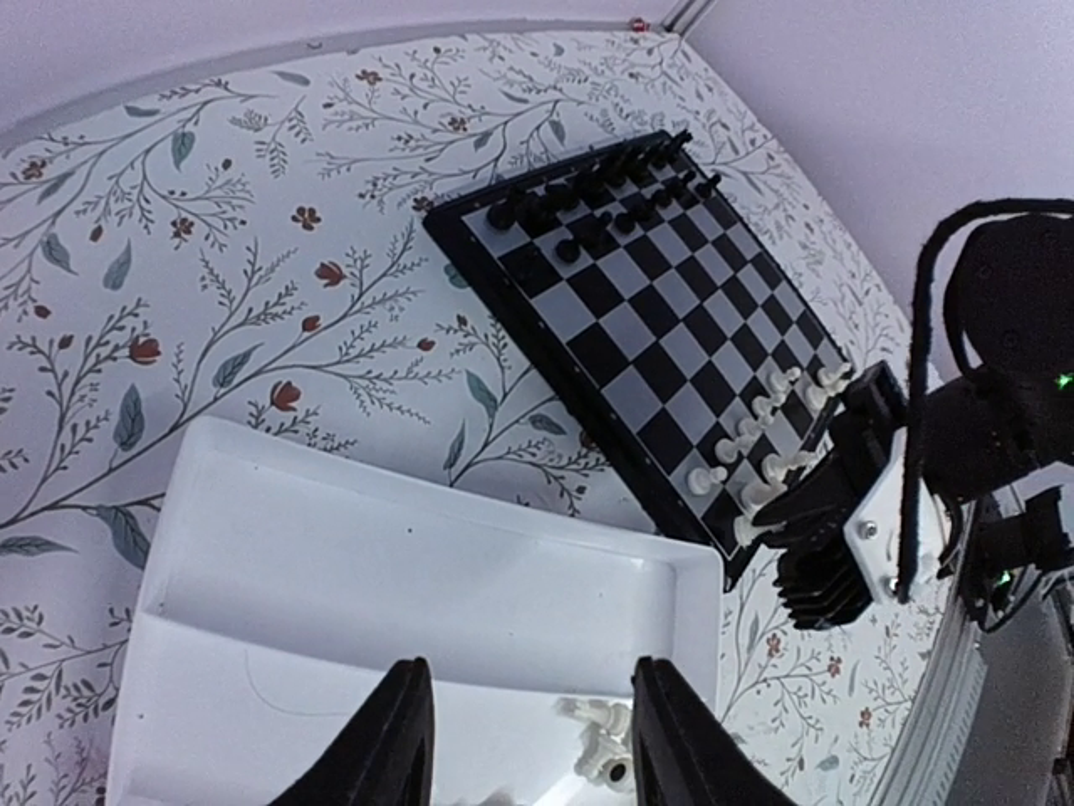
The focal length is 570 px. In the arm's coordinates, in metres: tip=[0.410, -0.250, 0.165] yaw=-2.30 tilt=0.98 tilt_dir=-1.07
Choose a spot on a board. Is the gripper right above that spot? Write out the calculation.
Board: pixel (658, 334)
Spot straight below the gripper: (368, 659)
Offset right in the picture ≈ 0.159 m
Offset up in the picture ≈ 0.196 m
Picture right, in the arm's axes = (cos(yaw), sin(yaw)) = (cos(-2.30), sin(-2.30)) = (-0.666, -0.746)
Picture up, in the arm's axes = (-sin(yaw), cos(yaw)) = (0.746, -0.666)
Move = offset right · picture right + offset up · picture up = 0.159 · (-0.666, -0.746) + 0.196 · (0.746, -0.666) = (0.040, -0.249) m
New position = tip + move = (0.410, -0.250) + (0.040, -0.249) = (0.450, -0.499) m
Length of the move = √(0.040² + (-0.249)²) = 0.252 m
Lined up (within 0.02 m)? 0.252 ≥ 0.02, so no
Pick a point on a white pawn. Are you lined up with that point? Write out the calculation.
White pawn: pixel (702, 479)
Spot straight below the gripper: (368, 659)
Offset right in the picture ≈ 0.179 m
Offset up in the picture ≈ 0.102 m
Picture right, in the arm's axes = (cos(yaw), sin(yaw)) = (cos(-2.30), sin(-2.30)) = (-0.666, -0.746)
Picture up, in the arm's axes = (-sin(yaw), cos(yaw)) = (0.746, -0.666)
Move = offset right · picture right + offset up · picture up = 0.179 · (-0.666, -0.746) + 0.102 · (0.746, -0.666) = (-0.043, -0.201) m
New position = tip + move = (0.410, -0.250) + (-0.043, -0.201) = (0.367, -0.451) m
Length of the move = √((-0.043)² + (-0.201)²) = 0.206 m
Lined up (within 0.02 m)? 0.206 ≥ 0.02, so no
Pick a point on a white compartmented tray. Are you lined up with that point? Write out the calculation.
White compartmented tray: pixel (304, 570)
Spot straight below the gripper: (368, 659)
Offset right in the picture ≈ -0.031 m
Offset up in the picture ≈ 0.036 m
Picture right, in the arm's axes = (cos(yaw), sin(yaw)) = (cos(-2.30), sin(-2.30)) = (-0.666, -0.746)
Picture up, in the arm's axes = (-sin(yaw), cos(yaw)) = (0.746, -0.666)
Move = offset right · picture right + offset up · picture up = -0.031 · (-0.666, -0.746) + 0.036 · (0.746, -0.666) = (0.048, -0.001) m
New position = tip + move = (0.410, -0.250) + (0.048, -0.001) = (0.458, -0.251) m
Length of the move = √(0.048² + (-0.001)²) = 0.048 m
Lined up (within 0.02 m)? 0.048 ≥ 0.02, so no
